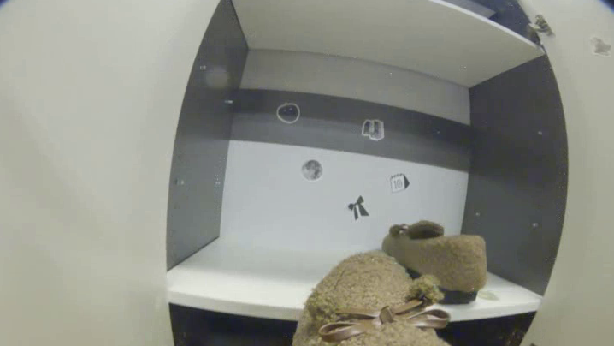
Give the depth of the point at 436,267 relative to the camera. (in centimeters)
26.0 cm
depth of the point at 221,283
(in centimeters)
25.5 cm
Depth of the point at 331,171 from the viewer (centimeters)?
51.7 cm
